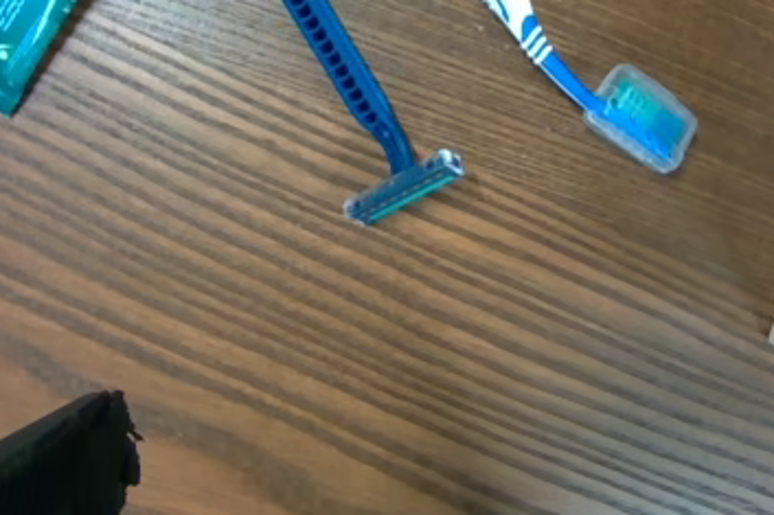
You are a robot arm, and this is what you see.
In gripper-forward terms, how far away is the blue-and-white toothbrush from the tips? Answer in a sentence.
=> Measured along the approach axis, the fingertips are short of the blue-and-white toothbrush by 5.9 inches.
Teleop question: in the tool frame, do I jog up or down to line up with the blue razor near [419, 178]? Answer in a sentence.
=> For pointing at the blue razor near [419, 178], the required vertical shift in the end effector's frame is down.
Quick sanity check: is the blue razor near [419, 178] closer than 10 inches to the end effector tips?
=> yes
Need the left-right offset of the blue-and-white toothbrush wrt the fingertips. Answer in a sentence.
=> The lateral shift required before the jaws line up with the blue-and-white toothbrush is 2.1 inches to the right.
